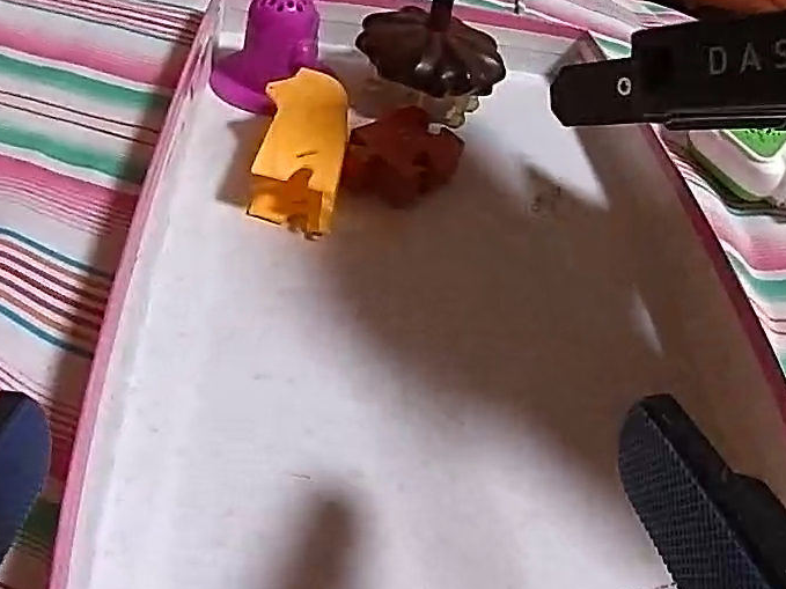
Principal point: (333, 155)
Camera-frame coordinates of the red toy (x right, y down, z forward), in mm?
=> (24, -12, 258)
